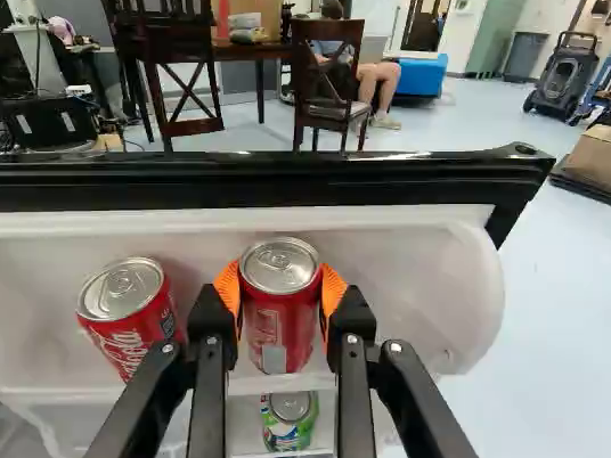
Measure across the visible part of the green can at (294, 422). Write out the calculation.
Real span ≈ 5.3 cm
Opposite edges: (263, 422), (314, 422)
Apparent span = 314 − 263 = 51 px
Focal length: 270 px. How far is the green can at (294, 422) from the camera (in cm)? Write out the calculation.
Depth = focal length × real span ÷ apparent span = 270 × 5.3 ÷ 51 = 28.1 cm
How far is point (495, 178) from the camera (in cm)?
18.3
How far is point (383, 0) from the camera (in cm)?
562.2
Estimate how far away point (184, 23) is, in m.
1.483
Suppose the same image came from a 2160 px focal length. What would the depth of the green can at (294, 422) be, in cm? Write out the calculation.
Depth = focal length × real span ÷ apparent span = 2160 × 5.3 ÷ 51 = 224.5 cm
